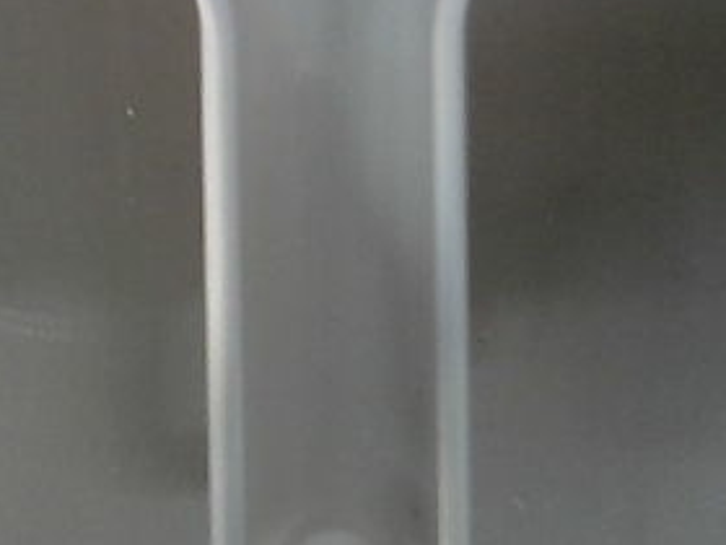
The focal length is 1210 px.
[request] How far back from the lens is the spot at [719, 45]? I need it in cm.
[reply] Around 21.3cm.
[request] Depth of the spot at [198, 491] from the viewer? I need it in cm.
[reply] 23.0cm, roughly.
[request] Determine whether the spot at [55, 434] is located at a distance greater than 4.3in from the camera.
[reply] yes
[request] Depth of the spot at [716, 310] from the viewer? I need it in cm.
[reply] It's roughly 22.7cm from the lens.
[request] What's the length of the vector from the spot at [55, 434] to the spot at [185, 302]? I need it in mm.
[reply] ~37mm
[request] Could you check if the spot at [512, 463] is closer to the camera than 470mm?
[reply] yes
